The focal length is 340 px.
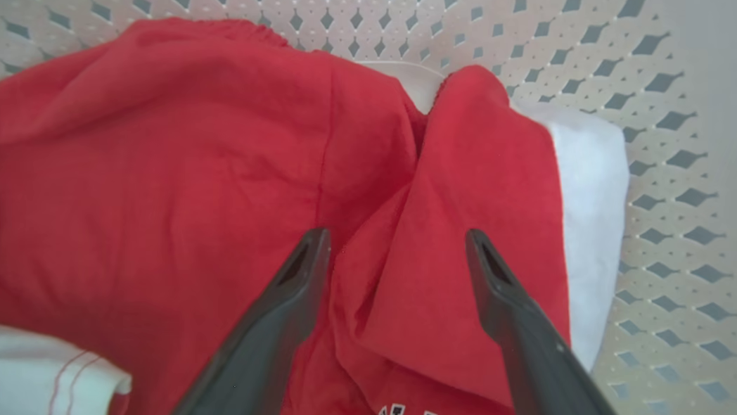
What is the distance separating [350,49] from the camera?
0.17 meters

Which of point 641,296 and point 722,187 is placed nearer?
point 722,187

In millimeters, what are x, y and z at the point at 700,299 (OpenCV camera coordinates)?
(109, 30, 100)

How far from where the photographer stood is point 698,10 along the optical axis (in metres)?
0.09

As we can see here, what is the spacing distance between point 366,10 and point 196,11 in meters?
0.07

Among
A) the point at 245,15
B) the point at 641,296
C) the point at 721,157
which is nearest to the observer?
the point at 721,157

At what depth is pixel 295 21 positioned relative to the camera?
0.15 meters

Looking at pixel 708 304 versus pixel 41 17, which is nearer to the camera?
pixel 708 304

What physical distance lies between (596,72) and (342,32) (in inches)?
4.26

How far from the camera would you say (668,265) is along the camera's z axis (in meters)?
0.11

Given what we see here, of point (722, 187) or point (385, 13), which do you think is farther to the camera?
point (385, 13)

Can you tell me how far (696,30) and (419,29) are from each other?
0.10 m

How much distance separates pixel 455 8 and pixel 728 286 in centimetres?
14.0

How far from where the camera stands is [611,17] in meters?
0.11

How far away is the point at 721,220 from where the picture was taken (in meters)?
0.09

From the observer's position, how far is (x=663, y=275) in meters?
0.11

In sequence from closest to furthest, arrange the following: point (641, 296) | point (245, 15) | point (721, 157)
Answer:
point (721, 157) → point (641, 296) → point (245, 15)

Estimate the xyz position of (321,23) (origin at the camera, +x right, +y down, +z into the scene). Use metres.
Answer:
(-0.020, -0.081, 0.156)

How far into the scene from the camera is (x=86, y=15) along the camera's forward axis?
12.5cm

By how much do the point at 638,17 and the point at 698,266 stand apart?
3.22 inches

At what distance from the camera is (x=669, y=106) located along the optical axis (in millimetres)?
100

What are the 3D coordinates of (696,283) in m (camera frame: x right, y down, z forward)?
(0.108, 0.025, 0.100)
